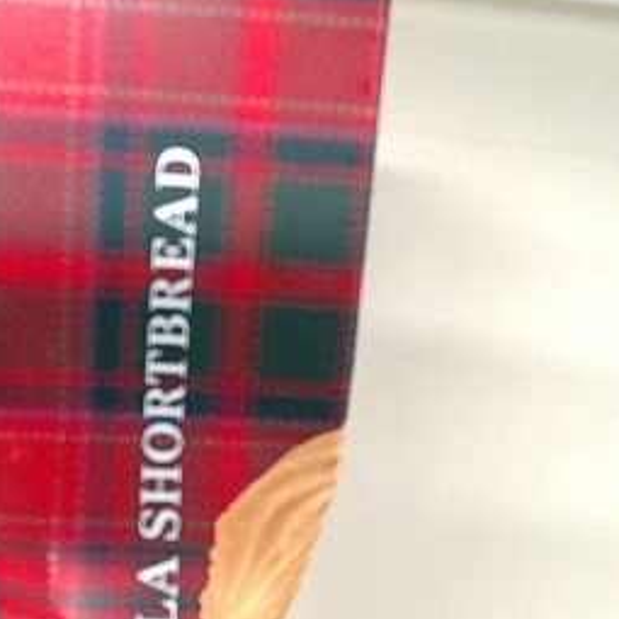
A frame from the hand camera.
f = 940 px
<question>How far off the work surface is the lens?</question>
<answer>The camera is at 302 millimeters.</answer>
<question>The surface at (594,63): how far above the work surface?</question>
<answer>It's 0 millimeters up.</answer>
